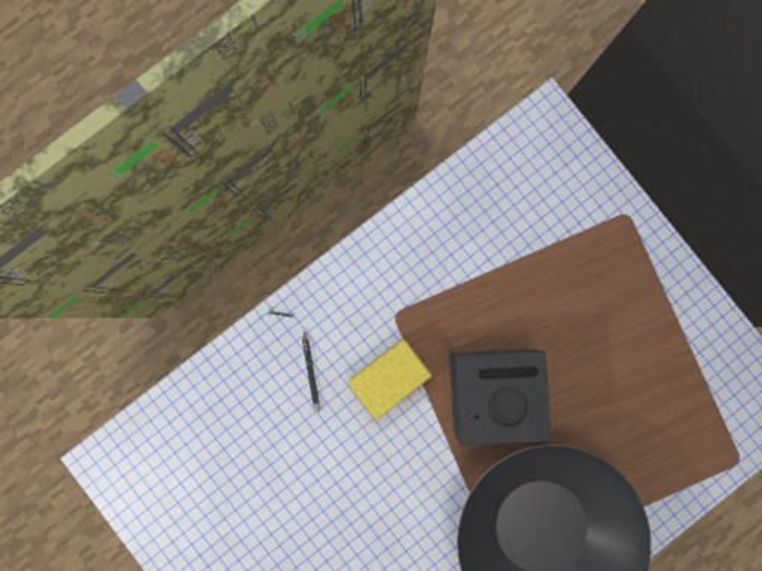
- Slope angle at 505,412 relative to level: 0 degrees
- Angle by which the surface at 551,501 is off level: 0 degrees
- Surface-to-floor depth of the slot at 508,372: 0.018 m
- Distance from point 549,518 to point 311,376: 0.351 m
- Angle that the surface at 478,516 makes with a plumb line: 46 degrees
